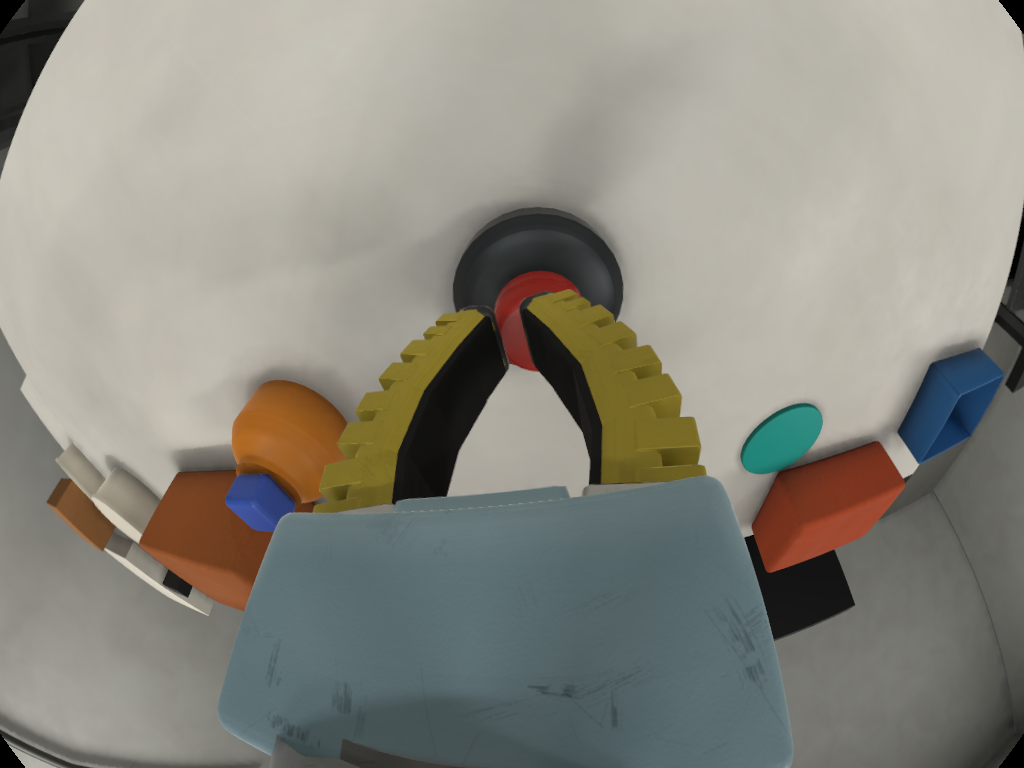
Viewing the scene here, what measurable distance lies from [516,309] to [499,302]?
0.016 m

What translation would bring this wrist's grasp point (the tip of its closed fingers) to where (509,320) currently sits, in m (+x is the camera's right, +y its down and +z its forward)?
(-0.002, -0.012, 0.032)

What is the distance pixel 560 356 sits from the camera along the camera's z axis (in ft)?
0.340

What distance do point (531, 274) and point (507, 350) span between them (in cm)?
4.0

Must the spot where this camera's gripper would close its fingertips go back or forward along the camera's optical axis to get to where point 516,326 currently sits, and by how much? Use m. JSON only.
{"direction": "forward", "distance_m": 0.034}

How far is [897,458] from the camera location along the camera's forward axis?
0.344 metres

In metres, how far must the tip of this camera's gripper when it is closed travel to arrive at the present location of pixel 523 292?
0.038

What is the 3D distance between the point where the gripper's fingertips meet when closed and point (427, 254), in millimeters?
108

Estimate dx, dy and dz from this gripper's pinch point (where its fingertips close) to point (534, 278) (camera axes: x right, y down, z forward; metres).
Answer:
(0.010, -0.033, 0.036)

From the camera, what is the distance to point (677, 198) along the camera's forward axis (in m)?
0.184

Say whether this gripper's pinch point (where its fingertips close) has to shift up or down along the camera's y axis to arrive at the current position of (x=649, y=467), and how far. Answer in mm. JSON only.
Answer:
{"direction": "down", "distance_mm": 33}

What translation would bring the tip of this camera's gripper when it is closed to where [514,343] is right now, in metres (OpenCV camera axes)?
(0.000, -0.002, 0.040)

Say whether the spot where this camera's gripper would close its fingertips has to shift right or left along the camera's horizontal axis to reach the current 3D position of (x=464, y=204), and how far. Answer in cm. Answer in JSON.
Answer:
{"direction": "left", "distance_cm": 2.8}

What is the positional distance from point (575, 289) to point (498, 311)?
41 millimetres

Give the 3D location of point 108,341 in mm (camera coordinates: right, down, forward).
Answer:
(-473, -50, 250)

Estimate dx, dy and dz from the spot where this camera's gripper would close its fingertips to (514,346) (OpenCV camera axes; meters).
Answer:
(0.000, -0.001, 0.041)

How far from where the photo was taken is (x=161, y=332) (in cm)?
24.6

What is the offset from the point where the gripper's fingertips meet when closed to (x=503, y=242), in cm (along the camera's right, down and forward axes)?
(-0.5, -5.5, 4.3)

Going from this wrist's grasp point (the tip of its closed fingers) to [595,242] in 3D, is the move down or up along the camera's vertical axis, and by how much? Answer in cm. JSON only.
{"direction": "up", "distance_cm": 5.7}

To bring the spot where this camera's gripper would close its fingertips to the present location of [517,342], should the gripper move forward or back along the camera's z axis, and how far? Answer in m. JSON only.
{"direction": "forward", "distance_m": 0.040}
